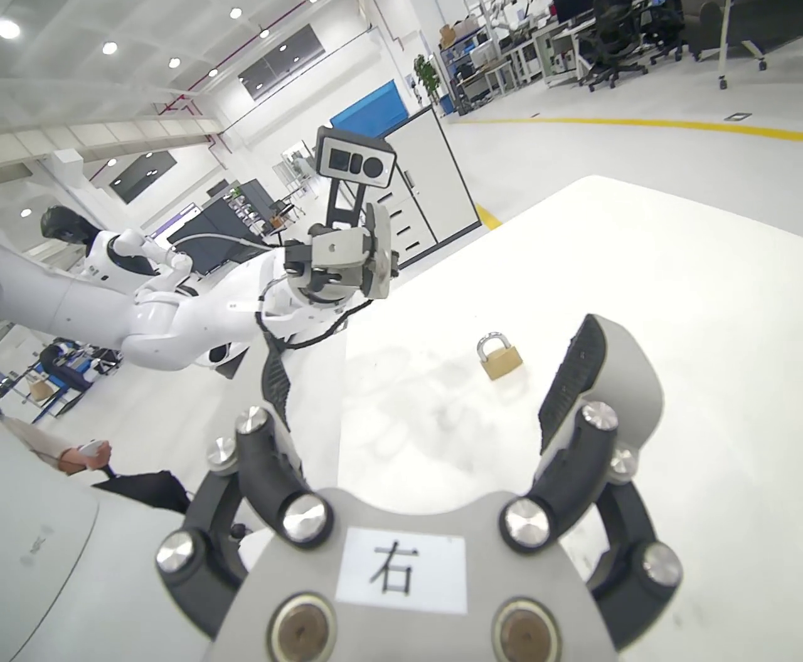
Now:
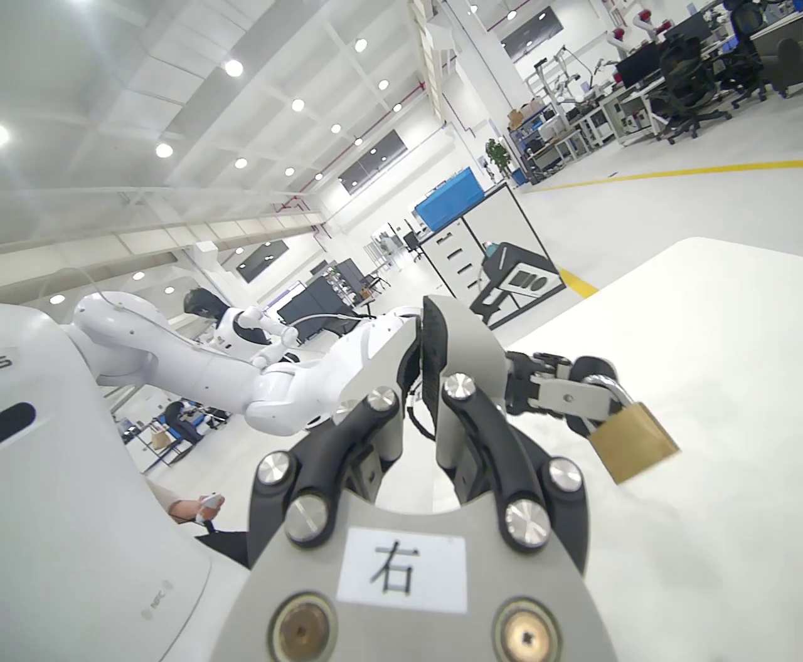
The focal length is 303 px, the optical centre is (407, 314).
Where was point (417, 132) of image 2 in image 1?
[337, 32]
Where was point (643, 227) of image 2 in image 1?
[550, 171]
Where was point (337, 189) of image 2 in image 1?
[237, 91]
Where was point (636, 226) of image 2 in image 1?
[545, 169]
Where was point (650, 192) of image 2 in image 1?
[561, 137]
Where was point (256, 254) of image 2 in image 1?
[134, 168]
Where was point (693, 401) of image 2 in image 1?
[570, 315]
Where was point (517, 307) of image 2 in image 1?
[433, 241]
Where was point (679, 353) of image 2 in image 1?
[563, 275]
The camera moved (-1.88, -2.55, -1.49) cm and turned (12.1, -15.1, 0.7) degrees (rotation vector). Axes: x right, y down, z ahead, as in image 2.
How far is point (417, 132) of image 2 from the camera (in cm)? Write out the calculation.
Same point in image 1: (337, 32)
Lens distortion: too large to triangulate
Depth by eye ≈ 586.3 cm
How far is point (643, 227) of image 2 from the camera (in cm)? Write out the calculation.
Same point in image 1: (550, 171)
Lens distortion: small
Without the rotation = (550, 171) rotated by (-12.1, 15.1, -0.7) degrees = (645, 224)
Shift in y = 224 - 227 = -3 px, too small to triangulate
Depth by eye ≈ 230.3 cm
